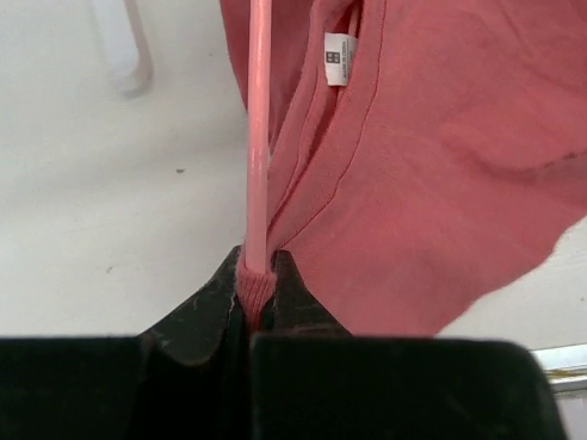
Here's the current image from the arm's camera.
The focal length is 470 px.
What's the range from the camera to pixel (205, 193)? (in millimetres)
410 mm

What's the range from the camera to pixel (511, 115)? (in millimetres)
306 mm

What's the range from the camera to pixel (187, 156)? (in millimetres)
405 mm

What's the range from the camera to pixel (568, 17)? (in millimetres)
295 mm

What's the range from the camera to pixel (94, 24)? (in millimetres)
395 mm

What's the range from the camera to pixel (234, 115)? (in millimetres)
392 mm

